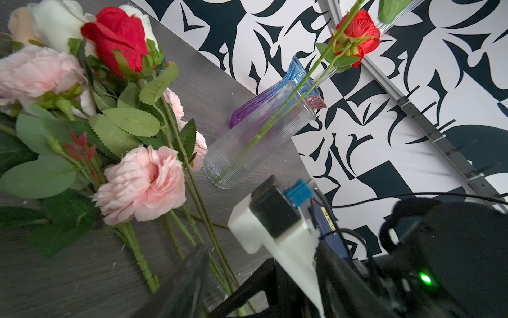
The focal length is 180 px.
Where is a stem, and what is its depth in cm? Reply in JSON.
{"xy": [131, 236], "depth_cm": 18.2}
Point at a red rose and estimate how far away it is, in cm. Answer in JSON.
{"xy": [117, 32], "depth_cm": 13.3}
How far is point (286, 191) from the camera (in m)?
0.13
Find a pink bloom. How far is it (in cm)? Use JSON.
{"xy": [143, 190], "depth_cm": 13.9}
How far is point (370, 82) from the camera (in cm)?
78.5
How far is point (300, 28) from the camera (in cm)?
67.3
